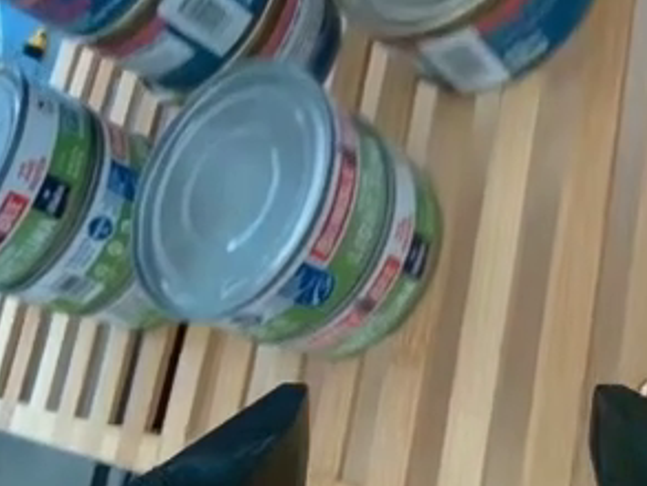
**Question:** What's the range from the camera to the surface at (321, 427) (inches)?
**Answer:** 9.7 inches

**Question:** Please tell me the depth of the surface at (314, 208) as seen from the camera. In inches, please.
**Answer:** 7.8 inches

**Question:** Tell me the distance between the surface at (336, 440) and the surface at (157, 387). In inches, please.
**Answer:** 4.2 inches

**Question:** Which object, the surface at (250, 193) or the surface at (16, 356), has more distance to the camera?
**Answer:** the surface at (16, 356)

